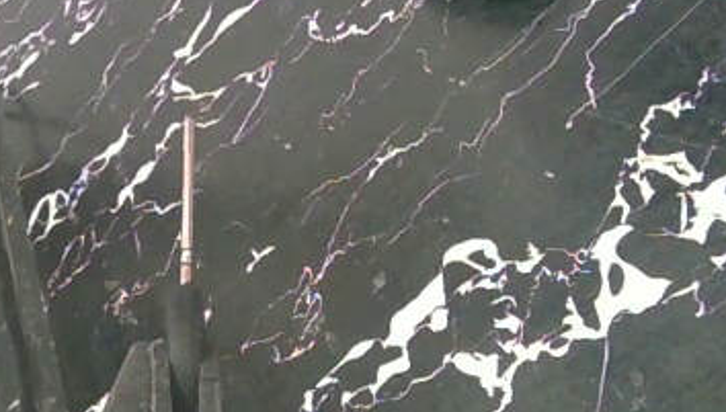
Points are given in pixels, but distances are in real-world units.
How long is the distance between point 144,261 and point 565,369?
21.3 centimetres

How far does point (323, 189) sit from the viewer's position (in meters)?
0.36

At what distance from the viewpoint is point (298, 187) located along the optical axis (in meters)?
0.37

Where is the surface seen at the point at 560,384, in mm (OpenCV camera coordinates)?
(58, 54, 278)

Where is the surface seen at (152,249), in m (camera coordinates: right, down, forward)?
(-0.100, 0.020, 0.412)

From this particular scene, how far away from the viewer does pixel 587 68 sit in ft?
1.02

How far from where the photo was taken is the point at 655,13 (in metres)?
0.30

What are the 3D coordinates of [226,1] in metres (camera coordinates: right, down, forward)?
(-0.069, -0.102, 0.442)

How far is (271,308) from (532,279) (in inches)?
4.28

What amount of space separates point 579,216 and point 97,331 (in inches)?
9.32

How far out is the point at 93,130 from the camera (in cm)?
47.8

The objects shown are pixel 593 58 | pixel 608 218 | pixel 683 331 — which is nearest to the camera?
pixel 683 331

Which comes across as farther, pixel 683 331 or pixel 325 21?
pixel 325 21

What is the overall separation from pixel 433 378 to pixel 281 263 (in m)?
0.09

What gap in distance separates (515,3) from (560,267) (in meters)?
0.10

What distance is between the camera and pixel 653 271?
0.27 metres

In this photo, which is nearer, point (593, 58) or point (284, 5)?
point (593, 58)

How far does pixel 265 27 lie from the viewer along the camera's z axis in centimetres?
41.8

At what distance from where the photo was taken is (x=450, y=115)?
13.26 inches

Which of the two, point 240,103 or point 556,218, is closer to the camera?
point 556,218

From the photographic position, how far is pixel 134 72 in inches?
18.58

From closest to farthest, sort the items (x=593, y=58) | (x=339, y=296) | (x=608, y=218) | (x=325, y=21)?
(x=608, y=218) < (x=593, y=58) < (x=339, y=296) < (x=325, y=21)

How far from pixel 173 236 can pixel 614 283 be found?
20.4 centimetres
